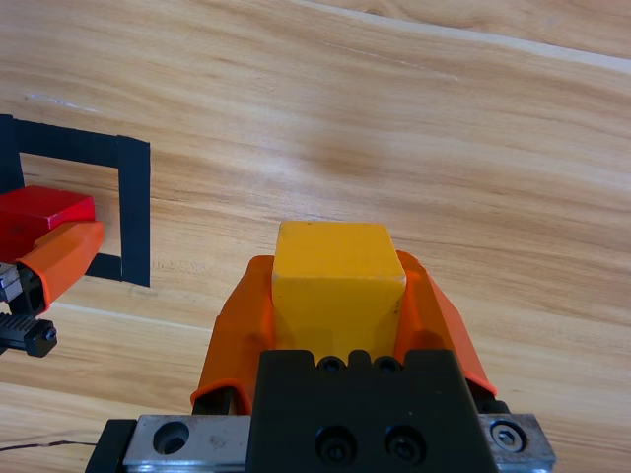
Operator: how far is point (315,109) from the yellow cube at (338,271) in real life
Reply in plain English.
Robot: Taking depth into account, the yellow cube at (338,271) and point (315,109) are 5.1 in apart.
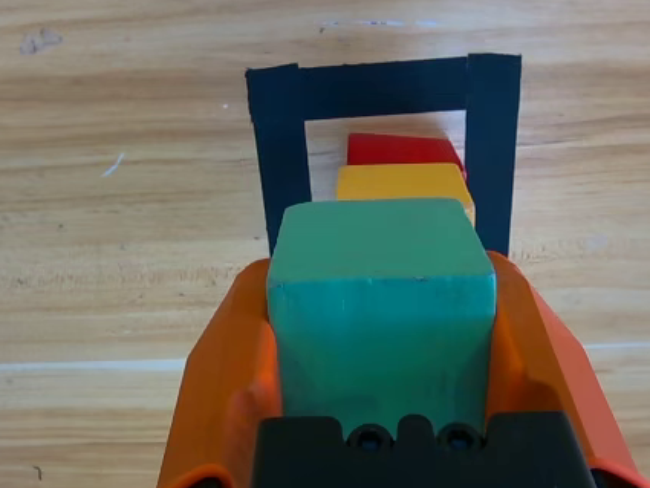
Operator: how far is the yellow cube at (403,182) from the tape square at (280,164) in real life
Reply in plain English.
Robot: Taking depth into account, the tape square at (280,164) and the yellow cube at (403,182) are 3.0 in apart.
